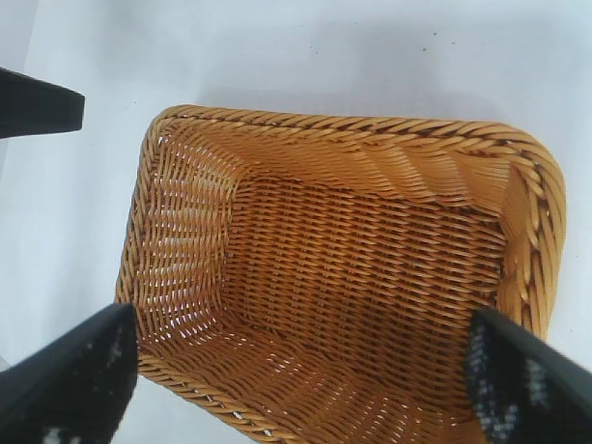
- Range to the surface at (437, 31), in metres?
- ~0.333m
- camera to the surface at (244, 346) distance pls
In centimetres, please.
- ~36.3cm
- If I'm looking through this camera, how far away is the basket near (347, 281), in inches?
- ~13.4in
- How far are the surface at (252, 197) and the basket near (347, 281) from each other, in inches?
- ~4.3in
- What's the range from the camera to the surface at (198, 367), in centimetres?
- ~33.5cm
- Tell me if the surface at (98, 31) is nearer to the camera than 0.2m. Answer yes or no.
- no
